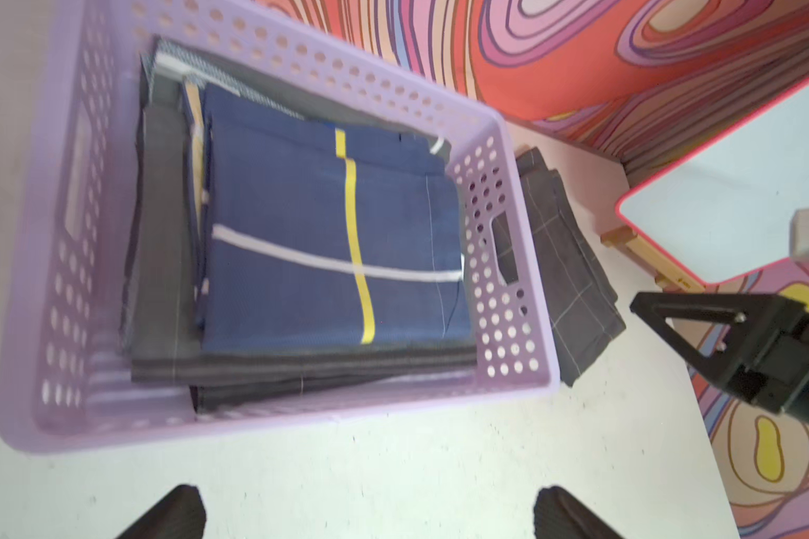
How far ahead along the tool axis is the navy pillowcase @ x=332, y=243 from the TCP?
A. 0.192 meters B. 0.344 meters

A

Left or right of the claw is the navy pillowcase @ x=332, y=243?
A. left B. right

A

